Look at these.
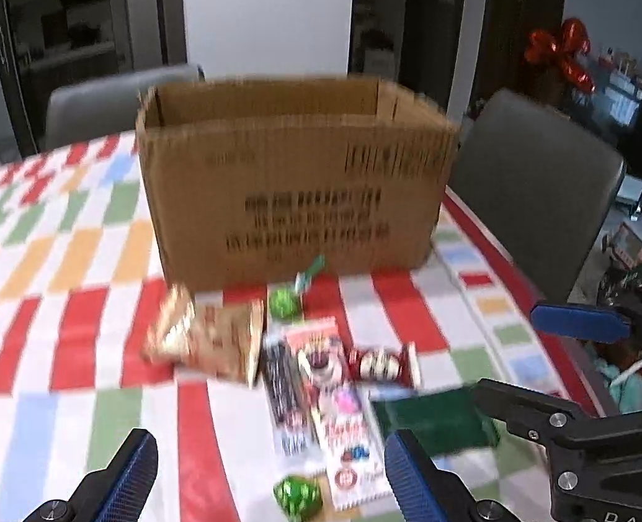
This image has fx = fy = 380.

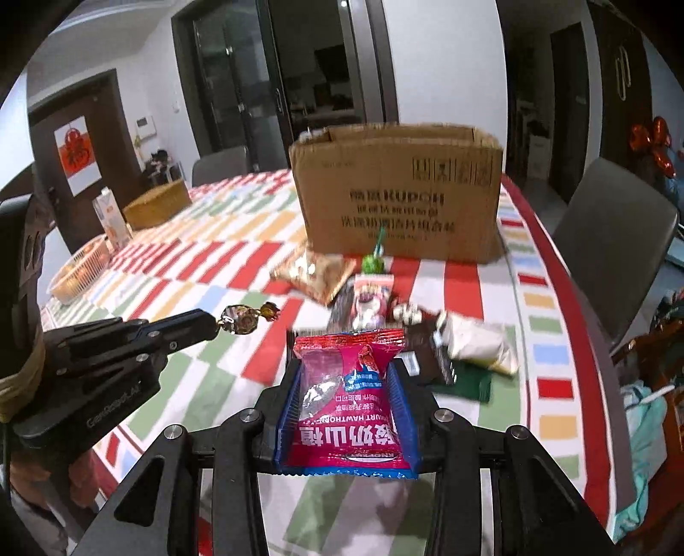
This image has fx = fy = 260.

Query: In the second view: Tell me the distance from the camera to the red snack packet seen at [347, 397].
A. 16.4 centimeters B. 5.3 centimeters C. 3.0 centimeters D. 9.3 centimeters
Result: D
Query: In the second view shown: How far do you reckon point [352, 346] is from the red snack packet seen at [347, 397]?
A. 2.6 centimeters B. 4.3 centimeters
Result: A
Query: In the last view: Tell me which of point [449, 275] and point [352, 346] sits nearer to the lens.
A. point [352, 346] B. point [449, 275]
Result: A
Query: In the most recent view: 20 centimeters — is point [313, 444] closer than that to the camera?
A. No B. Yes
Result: B
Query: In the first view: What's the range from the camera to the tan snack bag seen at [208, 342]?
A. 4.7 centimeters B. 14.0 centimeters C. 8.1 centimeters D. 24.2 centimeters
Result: D
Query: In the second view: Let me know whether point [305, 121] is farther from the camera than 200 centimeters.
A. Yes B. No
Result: A
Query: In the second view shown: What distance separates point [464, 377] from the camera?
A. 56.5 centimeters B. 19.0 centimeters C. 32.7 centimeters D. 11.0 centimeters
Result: B
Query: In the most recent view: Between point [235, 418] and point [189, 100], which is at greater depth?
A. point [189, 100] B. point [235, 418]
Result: A
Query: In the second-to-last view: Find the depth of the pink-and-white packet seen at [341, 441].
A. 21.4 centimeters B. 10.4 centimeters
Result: A
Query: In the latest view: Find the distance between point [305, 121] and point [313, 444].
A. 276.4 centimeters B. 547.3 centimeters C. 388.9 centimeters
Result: C
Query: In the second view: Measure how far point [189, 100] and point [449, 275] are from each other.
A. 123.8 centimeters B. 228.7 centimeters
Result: B
